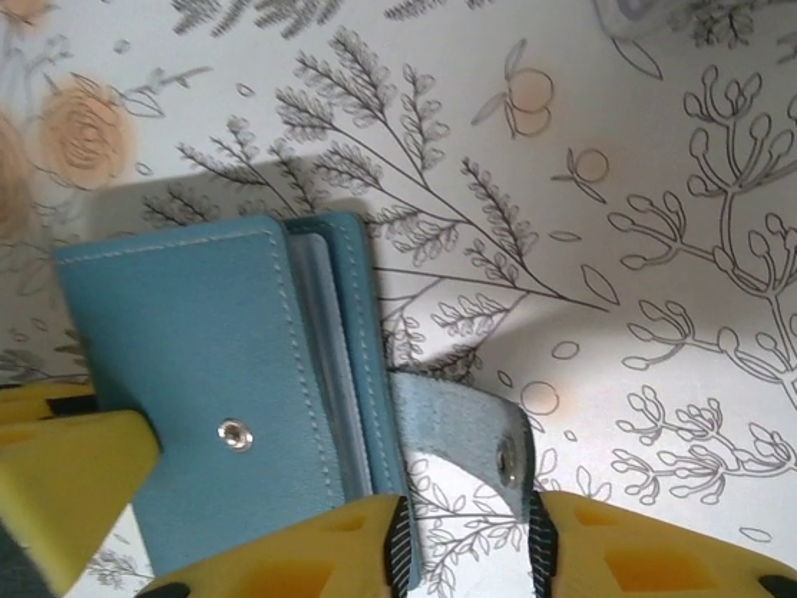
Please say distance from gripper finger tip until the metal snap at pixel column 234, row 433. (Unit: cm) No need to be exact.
7 cm

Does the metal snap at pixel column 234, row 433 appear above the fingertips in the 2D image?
yes

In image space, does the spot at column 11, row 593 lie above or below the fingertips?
below

